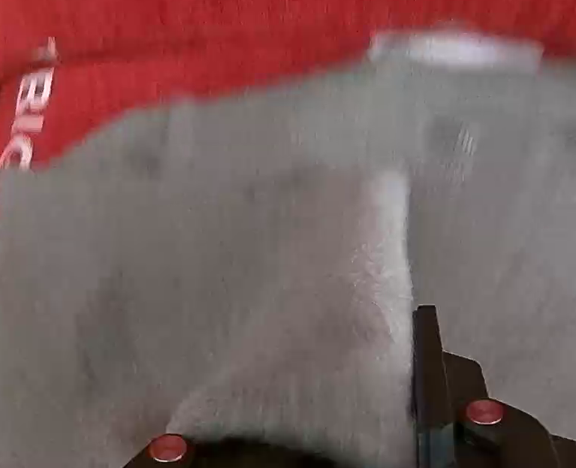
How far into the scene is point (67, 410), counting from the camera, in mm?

161 mm

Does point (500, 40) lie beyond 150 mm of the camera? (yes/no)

yes

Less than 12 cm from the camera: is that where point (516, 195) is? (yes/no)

no

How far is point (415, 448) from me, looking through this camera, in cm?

7.7 cm

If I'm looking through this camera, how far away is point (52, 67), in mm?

263 mm

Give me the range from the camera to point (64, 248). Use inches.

7.9 in

